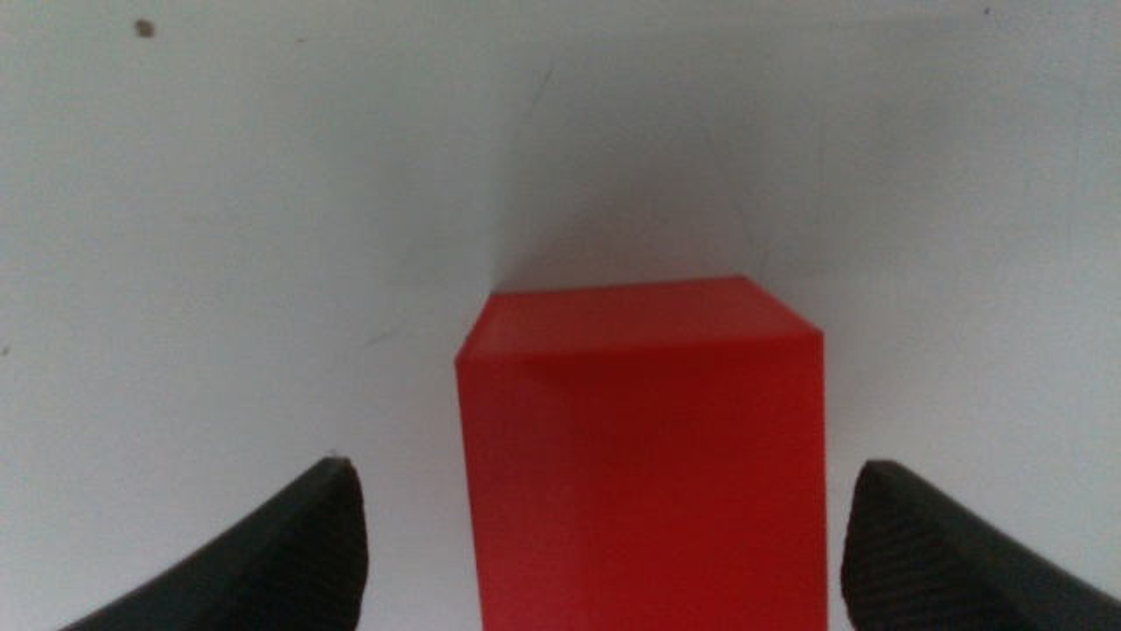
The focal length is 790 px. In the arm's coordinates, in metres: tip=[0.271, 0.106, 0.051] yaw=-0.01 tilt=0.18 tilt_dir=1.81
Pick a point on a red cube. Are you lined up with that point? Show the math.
Red cube: at (640, 446)
Where the gripper would land: (605, 525)
Offset right in the image ≈ 0.005 m
Offset up in the image ≈ 0.013 m
Image right, in the arm's axes = (cos(yaw), sin(yaw)) = (cos(-0.01), sin(-0.01)) = (1.000, -0.010)
Image up, in the arm's axes = (-sin(yaw), cos(yaw)) = (0.010, 1.000)
Move = offset right × image right + offset up × image up = 0.005 × (1.000, -0.010) + 0.013 × (0.010, 1.000) = (0.005, 0.013) m
Goal = tip + move = (0.271, 0.106) + (0.005, 0.013) = (0.276, 0.119) m
Distance to move = √(0.005² + 0.013²) = 0.014 m
Lined up (within 0.02 m)? 0.014 < 0.02, so yes
